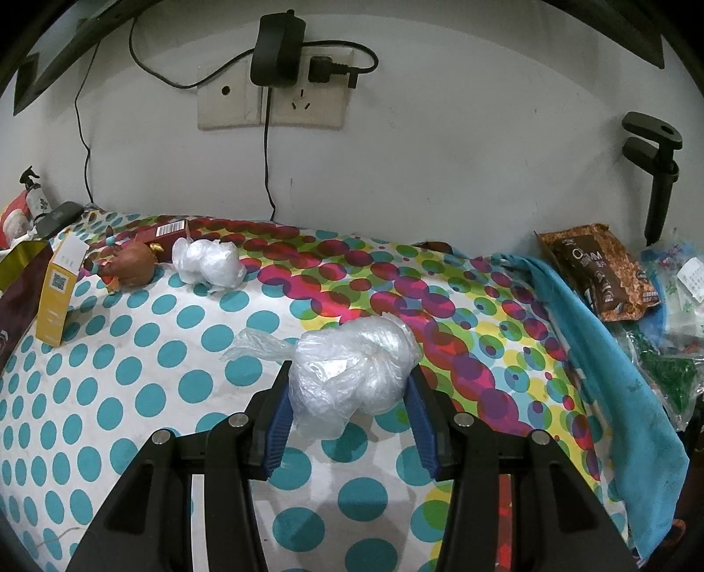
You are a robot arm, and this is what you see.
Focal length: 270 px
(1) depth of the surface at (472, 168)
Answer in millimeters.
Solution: It's about 232 mm away.
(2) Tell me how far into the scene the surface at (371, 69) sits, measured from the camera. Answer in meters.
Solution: Roughly 0.173 m from the viewpoint.
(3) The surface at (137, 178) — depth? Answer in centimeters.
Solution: About 27.5 cm from the camera.
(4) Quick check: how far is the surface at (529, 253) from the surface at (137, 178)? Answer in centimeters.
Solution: They're about 54.7 cm apart.
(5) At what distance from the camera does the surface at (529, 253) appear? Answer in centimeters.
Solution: It's roughly 28.0 cm from the lens.
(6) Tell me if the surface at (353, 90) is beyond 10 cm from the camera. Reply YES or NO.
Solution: YES.
